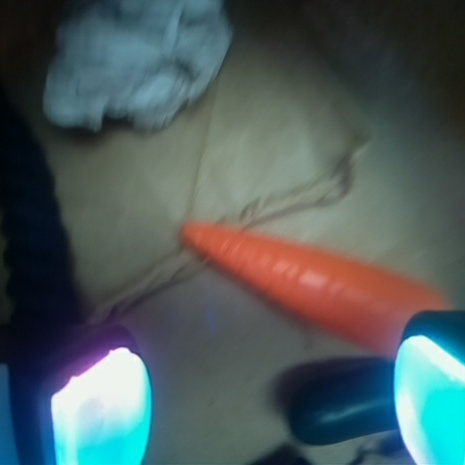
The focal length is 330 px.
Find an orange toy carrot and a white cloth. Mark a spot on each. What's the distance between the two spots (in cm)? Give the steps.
Orange toy carrot: at (358, 299), depth ≈ 10.4 cm
White cloth: at (144, 45), depth ≈ 9.5 cm
Difference across the image ≈ 10.1 cm
Depth difference = 10.4 − 9.5 = 0.9 cm
Total distance = √(difference across the image² + depth difference²) = √(10.1² + 0.9²) = 10.1 cm
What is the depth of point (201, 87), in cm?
11.4
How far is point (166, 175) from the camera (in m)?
0.118
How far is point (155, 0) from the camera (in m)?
0.094
